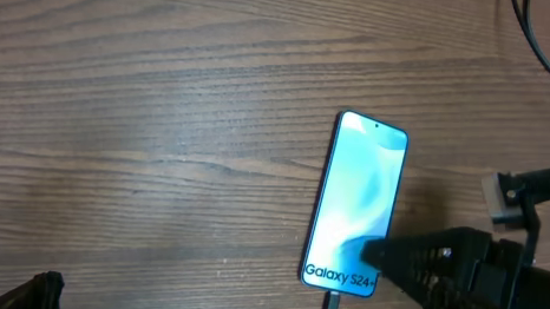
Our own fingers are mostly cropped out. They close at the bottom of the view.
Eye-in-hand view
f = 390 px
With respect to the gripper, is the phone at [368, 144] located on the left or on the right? That's right.
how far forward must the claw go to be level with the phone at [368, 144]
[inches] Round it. 10 inches forward.
